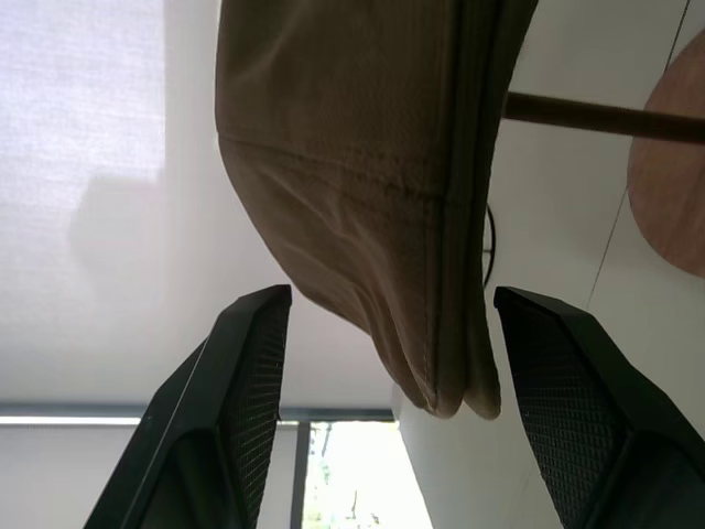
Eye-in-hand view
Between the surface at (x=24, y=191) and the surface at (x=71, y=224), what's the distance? 0.082 m
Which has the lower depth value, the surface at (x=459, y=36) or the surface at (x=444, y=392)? the surface at (x=459, y=36)
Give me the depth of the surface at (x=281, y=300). 0.096 m
